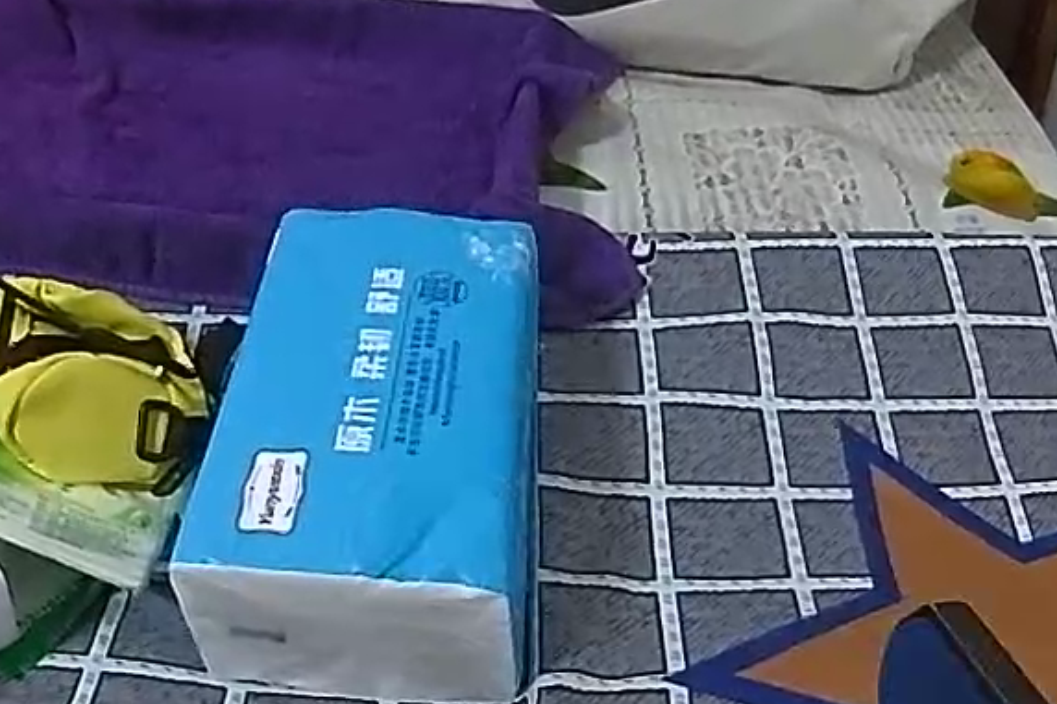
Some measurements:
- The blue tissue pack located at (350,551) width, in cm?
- 9.0 centimetres.
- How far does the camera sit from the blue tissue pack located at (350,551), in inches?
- 11.0 inches.
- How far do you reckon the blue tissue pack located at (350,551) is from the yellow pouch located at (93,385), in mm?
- 98 millimetres.
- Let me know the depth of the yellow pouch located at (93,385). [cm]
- 32.7 centimetres.
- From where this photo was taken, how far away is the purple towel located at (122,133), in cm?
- 53.7 centimetres.
